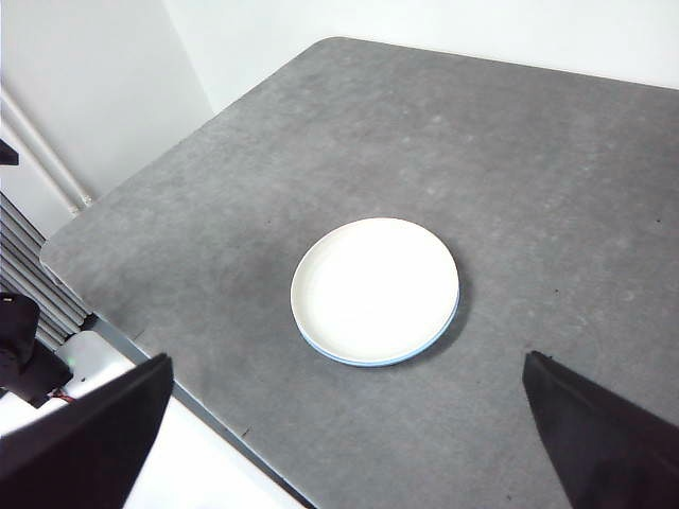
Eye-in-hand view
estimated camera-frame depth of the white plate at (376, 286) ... 23.2 inches.
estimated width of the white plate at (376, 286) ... 8.0 inches.
